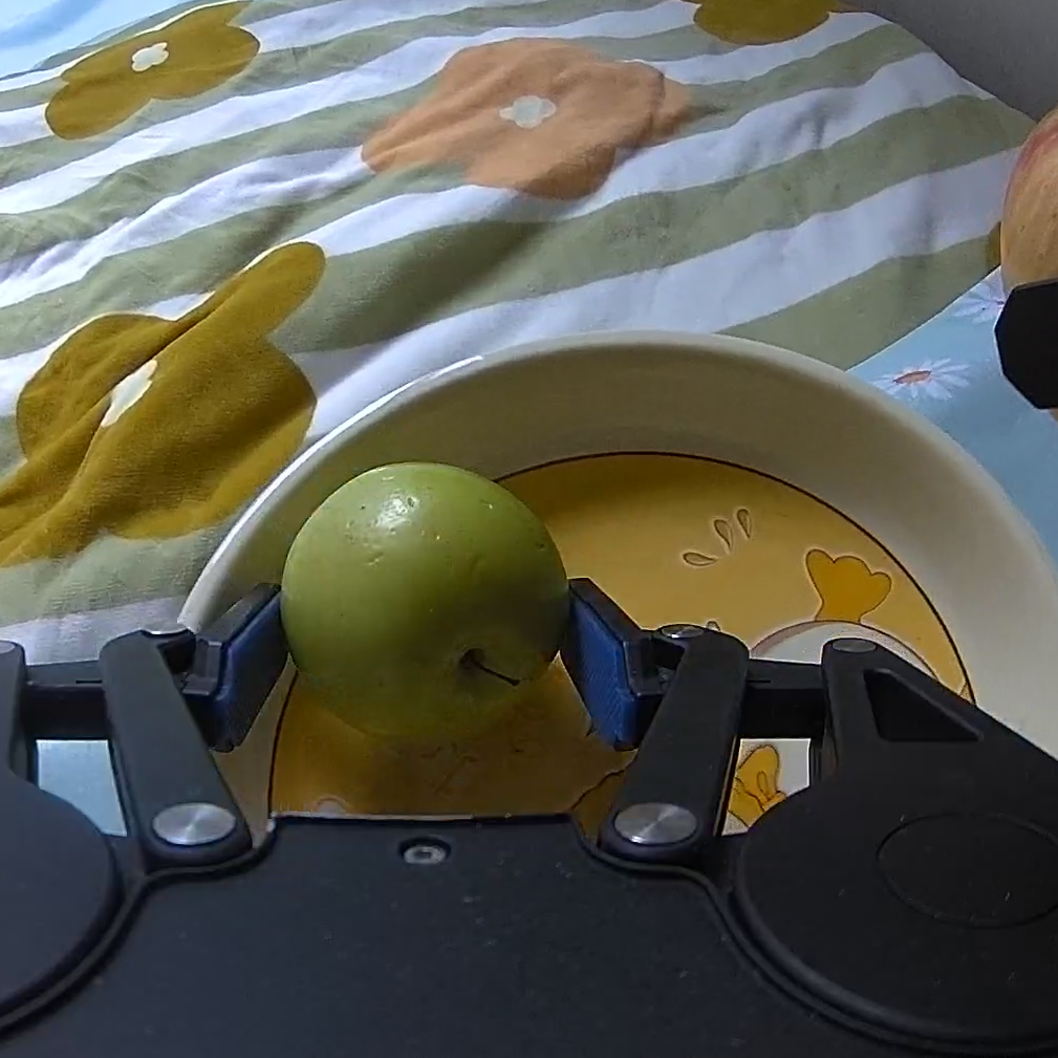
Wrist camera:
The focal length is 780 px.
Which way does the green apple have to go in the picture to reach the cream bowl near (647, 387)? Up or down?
up
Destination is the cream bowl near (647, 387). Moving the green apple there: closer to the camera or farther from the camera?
farther
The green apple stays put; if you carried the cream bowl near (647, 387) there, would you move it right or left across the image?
left
